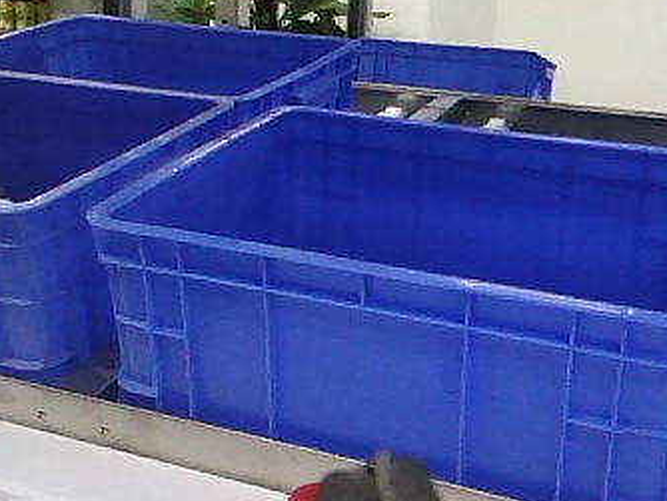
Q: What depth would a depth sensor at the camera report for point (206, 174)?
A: It's about 818 millimeters away.
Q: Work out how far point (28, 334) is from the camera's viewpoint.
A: I'd estimate 753 millimeters.
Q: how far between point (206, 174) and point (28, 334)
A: They're about 190 millimeters apart.
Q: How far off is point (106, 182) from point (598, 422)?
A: Roughly 418 millimeters.
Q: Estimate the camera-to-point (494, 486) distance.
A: 635 millimeters, roughly.
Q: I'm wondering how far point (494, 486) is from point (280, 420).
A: Somewhere around 155 millimeters.
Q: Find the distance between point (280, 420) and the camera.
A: It's roughly 687 millimeters from the lens.
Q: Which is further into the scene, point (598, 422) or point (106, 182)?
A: Point (106, 182) lies farther out.
